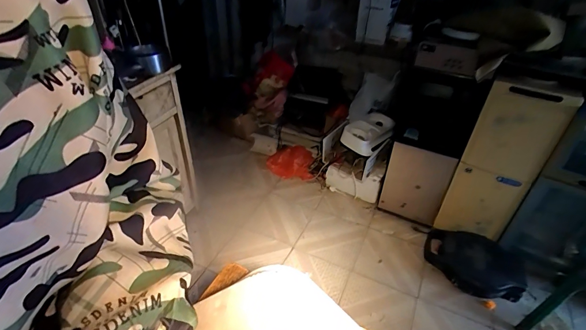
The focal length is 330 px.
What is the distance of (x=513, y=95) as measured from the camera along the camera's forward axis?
42.89 inches

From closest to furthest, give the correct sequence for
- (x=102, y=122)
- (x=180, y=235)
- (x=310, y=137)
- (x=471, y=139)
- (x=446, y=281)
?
(x=102, y=122), (x=180, y=235), (x=471, y=139), (x=446, y=281), (x=310, y=137)

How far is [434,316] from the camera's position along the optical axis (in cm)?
133.6

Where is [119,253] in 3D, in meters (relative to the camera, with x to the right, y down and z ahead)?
(-0.156, 0.080, 0.301)

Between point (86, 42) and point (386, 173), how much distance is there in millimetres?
1476

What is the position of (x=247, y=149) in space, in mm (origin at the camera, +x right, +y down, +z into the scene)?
(-276, -97, 2033)

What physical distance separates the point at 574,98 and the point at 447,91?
37.5 centimetres

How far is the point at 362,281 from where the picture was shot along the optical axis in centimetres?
144.5

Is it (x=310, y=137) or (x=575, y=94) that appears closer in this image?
(x=575, y=94)

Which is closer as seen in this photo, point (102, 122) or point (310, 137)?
point (102, 122)

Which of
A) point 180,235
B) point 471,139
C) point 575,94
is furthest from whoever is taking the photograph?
point 471,139

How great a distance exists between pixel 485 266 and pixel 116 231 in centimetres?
147.3

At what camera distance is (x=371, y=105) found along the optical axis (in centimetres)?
161.3

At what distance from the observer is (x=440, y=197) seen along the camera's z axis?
1487 mm

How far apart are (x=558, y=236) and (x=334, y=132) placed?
105.3 cm

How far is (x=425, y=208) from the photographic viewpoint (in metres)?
1.56

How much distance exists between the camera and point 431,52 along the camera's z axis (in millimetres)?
1061

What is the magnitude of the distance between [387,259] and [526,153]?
699 mm

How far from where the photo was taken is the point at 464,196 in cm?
142.7

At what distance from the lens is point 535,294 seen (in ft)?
4.52

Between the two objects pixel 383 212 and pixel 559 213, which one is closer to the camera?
pixel 559 213

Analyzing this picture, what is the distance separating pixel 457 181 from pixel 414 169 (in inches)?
7.01

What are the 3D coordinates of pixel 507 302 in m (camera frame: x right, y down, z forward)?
(0.872, 0.558, 1.359)
